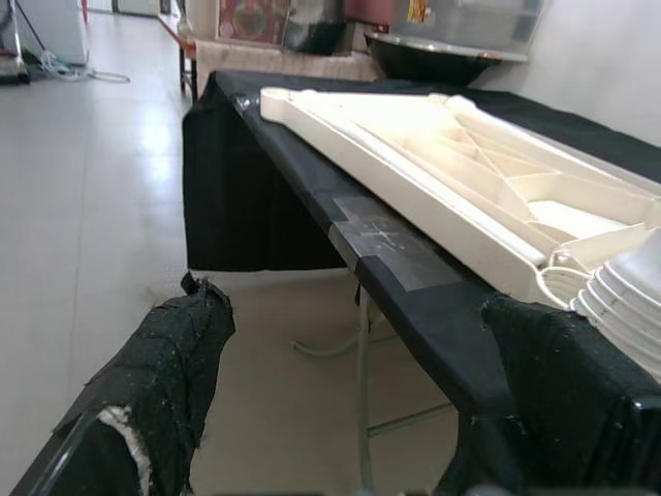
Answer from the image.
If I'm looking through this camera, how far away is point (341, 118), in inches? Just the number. 20.7
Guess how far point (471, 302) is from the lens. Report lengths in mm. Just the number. 310
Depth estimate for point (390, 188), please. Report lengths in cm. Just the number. 41.8
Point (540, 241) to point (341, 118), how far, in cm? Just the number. 29.0
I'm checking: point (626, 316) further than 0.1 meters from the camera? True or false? True.
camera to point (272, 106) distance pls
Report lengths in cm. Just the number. 59.5
